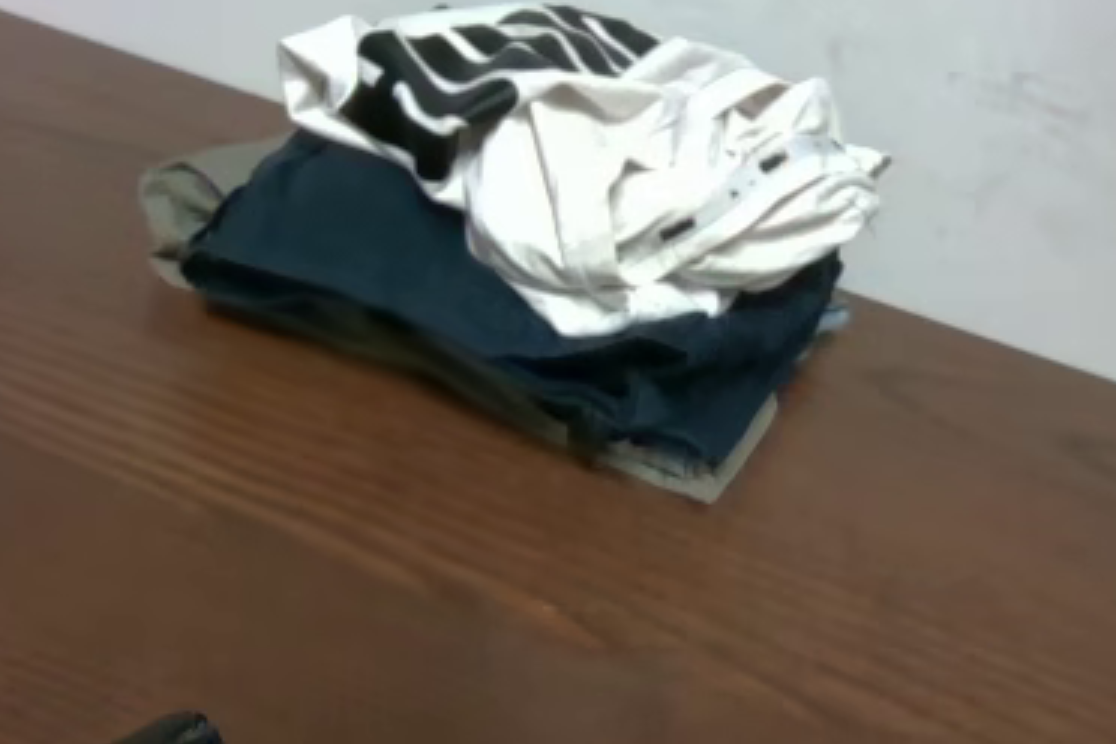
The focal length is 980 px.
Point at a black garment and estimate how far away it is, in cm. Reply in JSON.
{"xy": [331, 235], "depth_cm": 37.2}
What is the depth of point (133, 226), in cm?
45.5
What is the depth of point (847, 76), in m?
0.554
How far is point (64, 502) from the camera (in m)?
0.310
